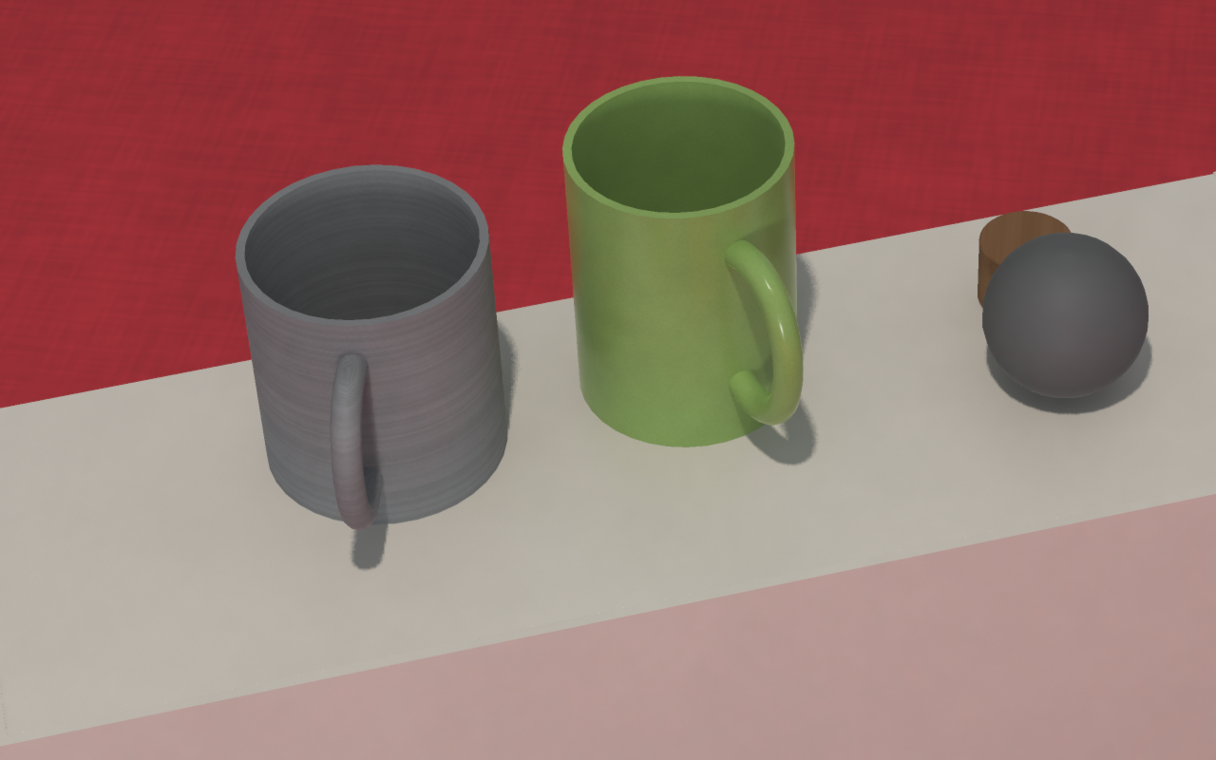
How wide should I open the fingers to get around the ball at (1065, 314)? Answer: 56 millimetres.
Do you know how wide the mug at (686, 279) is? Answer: 76 millimetres.
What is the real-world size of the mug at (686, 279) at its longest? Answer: 126 millimetres.
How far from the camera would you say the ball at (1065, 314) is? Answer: 1119 millimetres.
